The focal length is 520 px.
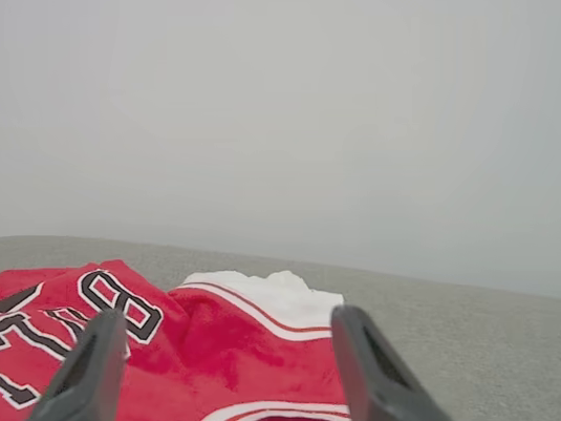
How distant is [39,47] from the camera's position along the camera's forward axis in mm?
530

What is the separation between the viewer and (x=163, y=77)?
54.3 centimetres

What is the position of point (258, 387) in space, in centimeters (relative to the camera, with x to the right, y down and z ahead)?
(-1.3, 9.8, 27.8)

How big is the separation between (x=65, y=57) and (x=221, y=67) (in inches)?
6.51

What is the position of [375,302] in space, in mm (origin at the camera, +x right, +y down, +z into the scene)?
(74, 74, 416)

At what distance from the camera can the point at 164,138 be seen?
0.568 metres

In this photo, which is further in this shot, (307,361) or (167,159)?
(167,159)

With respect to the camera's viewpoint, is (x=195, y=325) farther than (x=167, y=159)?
No

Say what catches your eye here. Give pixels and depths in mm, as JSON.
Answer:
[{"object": "garment", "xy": [213, 385], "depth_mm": 260}]

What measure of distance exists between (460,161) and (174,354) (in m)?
0.406

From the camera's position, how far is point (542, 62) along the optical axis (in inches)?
21.51

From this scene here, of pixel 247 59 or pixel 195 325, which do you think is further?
pixel 247 59

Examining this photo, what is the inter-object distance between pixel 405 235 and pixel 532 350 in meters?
0.247

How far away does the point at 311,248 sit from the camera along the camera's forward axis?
61.7cm

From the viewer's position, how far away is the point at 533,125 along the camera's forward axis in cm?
56.9

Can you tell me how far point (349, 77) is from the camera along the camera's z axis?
1.795 ft

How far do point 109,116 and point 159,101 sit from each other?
0.195 ft

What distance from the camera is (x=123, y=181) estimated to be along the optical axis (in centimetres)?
58.6
